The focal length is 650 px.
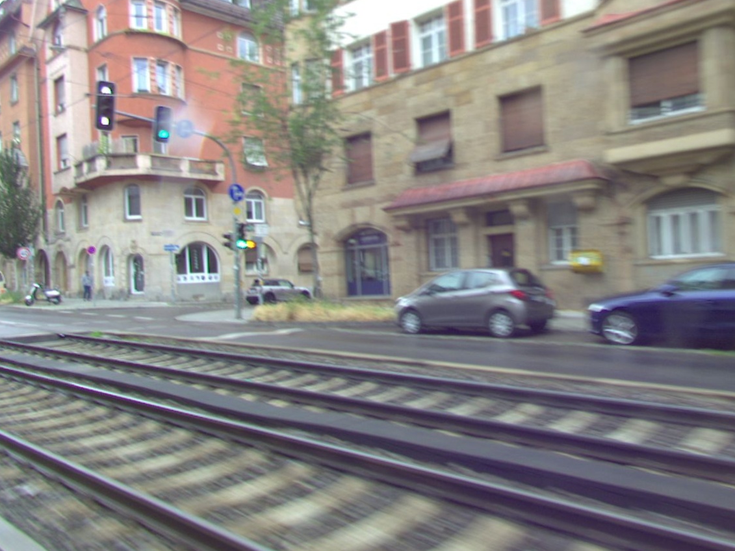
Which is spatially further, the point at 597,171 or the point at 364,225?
the point at 364,225

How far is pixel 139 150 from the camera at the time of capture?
124 ft

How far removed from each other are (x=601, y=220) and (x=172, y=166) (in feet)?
92.4

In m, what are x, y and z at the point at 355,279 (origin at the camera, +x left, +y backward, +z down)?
(0.42, -24.78, 0.15)

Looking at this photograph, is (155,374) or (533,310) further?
(533,310)

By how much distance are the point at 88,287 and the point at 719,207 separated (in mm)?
33919

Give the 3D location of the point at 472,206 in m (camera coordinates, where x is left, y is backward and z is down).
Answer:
(-3.08, -18.62, -1.96)

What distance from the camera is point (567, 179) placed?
1649 centimetres

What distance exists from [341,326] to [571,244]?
6764 mm

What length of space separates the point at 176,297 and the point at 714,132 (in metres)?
31.4

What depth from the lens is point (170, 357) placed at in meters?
13.4

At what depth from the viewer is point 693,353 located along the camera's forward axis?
1043 cm

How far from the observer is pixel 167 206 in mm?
38541

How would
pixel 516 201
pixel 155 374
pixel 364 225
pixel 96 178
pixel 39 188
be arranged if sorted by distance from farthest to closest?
pixel 39 188
pixel 96 178
pixel 364 225
pixel 516 201
pixel 155 374

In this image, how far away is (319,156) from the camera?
64.9 ft

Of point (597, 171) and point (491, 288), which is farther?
point (597, 171)

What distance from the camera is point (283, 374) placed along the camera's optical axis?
10558mm

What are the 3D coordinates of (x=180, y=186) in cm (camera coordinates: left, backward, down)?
(1075, -3890, -505)

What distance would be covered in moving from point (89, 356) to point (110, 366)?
356cm

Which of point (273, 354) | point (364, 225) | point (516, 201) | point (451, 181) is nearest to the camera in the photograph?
point (273, 354)

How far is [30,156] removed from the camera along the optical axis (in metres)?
48.0

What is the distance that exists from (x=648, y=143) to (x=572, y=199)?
2.76 meters

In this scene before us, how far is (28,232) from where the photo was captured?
132 ft
